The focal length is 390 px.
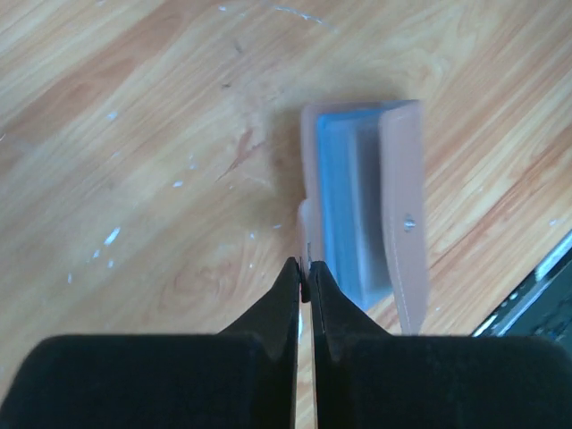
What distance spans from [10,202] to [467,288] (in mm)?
263

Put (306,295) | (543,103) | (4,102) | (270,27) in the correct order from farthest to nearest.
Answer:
(543,103) > (270,27) > (4,102) > (306,295)

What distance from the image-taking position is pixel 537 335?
0.289m

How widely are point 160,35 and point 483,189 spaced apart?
20.7 cm

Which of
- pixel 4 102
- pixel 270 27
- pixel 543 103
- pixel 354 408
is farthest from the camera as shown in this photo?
pixel 543 103

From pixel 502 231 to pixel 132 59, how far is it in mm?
245

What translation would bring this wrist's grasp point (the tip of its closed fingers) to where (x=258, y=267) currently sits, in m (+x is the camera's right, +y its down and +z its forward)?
(-0.023, 0.008, 0.059)

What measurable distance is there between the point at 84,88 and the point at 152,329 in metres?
0.116

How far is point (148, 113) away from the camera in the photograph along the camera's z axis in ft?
0.581

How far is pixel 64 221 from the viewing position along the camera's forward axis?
176mm

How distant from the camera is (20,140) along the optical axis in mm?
165

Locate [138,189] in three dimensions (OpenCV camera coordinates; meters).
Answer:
(-0.067, -0.011, 0.182)

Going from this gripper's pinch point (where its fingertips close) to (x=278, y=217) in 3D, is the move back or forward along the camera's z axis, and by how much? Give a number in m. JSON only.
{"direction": "forward", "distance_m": 0.057}

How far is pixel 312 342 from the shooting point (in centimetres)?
7.2

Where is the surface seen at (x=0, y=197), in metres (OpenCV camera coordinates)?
(-0.119, -0.007, 0.167)

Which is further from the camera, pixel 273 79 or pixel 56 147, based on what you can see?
pixel 273 79

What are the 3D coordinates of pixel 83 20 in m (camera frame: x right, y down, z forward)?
(-0.082, -0.079, 0.163)

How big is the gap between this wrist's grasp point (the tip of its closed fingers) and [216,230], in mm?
66

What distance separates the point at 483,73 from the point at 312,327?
8.40 inches

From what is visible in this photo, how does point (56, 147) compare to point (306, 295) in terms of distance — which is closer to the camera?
point (306, 295)

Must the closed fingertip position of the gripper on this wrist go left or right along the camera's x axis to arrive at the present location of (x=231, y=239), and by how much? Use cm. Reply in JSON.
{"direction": "left", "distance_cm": 3.6}

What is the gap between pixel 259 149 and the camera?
0.195 metres

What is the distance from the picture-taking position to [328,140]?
0.168m

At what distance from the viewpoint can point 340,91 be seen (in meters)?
0.201

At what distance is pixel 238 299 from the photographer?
208 millimetres

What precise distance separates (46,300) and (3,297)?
0.053 ft

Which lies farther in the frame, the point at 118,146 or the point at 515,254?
the point at 515,254
